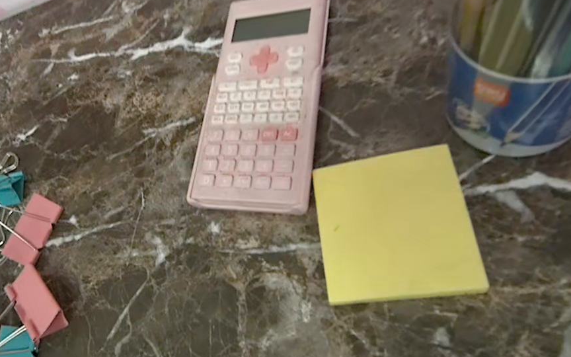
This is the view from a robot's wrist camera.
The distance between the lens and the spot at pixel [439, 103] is 11.6 in.
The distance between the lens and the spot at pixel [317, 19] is 12.8 in.
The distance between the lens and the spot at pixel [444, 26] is 12.4 in.
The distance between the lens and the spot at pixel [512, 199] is 10.4 in.
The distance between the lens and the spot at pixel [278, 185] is 11.1 in.
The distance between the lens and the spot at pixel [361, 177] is 11.0 in.
